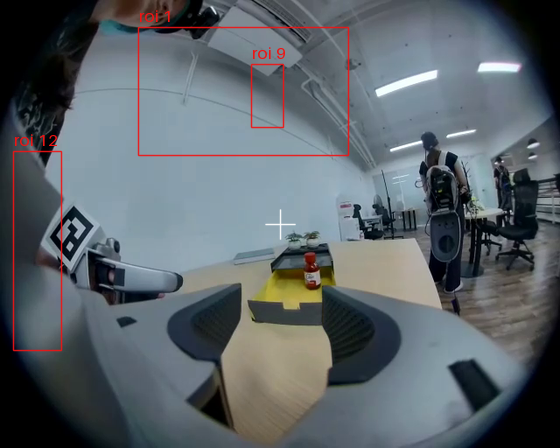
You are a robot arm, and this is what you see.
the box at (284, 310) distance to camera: 0.8 ft.
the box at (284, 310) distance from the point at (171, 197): 2.9 ft.
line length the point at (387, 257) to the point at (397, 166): 17.8 ft.
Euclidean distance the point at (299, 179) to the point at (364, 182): 15.2 ft.
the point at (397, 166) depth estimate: 12.1 ft.
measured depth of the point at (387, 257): 1.6 ft.
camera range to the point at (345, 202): 7.5 ft.
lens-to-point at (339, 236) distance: 7.5 ft.
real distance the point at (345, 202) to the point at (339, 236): 2.1 ft.
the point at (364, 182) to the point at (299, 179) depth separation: 10.3 ft.
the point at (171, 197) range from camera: 2.3 ft.
